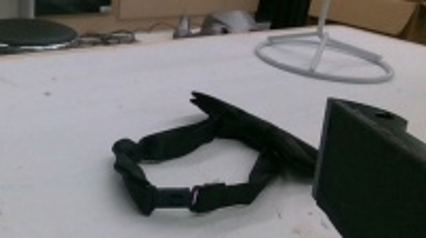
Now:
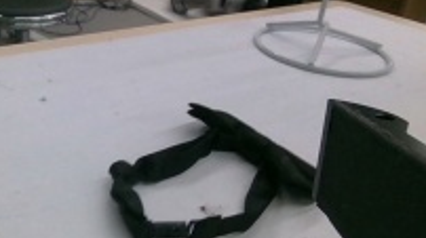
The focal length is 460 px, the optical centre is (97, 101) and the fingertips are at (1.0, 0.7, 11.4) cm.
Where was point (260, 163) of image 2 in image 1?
[262, 147]
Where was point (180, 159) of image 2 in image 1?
[183, 139]
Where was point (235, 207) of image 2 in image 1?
[238, 179]
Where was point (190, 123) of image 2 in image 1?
[193, 114]
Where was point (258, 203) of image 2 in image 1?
[262, 176]
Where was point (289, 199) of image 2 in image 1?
[293, 179]
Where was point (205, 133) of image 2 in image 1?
[208, 118]
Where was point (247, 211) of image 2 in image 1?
[251, 182]
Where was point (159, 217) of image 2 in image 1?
[162, 184]
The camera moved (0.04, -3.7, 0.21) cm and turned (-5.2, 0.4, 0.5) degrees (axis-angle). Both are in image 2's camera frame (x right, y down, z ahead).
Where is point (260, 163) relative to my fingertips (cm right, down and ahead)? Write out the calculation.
Match in image 1: (262, 147)
Lens distortion: small
With the camera's turn undone = (262, 147) rotated by (5.2, -0.4, -0.5) degrees = (258, 104)
Parallax in y = 104 - 163 = -59 px
Pixels from centre = 104 - 101 = 3 px
Depth = (focal length · move down - pixels from centre · move ahead) / parallax = (460 · (-3.7) - 3 · 0.21) / (-59) = (-1702 - 0.63) / (-59) = -1702.63 / (-59) = 28.9 cm
Right of the camera = (x - centre x) · depth / focal length = (260 - 97) · 28.9 / 460 = 10.2 cm
Down from the camera = (y - centre y) · depth / focal length = (163 - 101) · 28.9 / 460 = 3.9 cm
Offset = (right, down, depth) - fingertips = (10.2, 3.9, 28.9) - (1.0, 0.7, 11.4) = (9.2, 3.2, 17.5) cm
Between the fingers? no
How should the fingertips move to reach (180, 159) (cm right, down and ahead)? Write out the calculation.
Match in image 1: (183, 139)
Lens distortion: small
With the camera's turn undone = (183, 139) rotated by (5.2, -0.4, -0.5) degrees = (180, 96)
Parallax in y = 96 - 159 = -63 px
Pixels from centre = 96 - 101 = -5 px
Depth = (focal length · move down - pixels from centre · move ahead) / parallax = (460 · (-3.7) - (-5) · 0.21) / (-63) = (-1702 - (-1.05)) / (-63) = -1700.95 / (-63) = 27.0 cm
Right of the camera = (x - centre x) · depth / focal length = (180 - 97) · 27.0 / 460 = 4.9 cm
Down from the camera = (y - centre y) · depth / focal length = (159 - 101) · 27.0 / 460 = 3.4 cm
Offset = (right, down, depth) - fingertips = (4.9, 3.4, 27.0) - (1.0, 0.7, 11.4) = (3.9, 2.7, 15.6) cm
Between the fingers? no
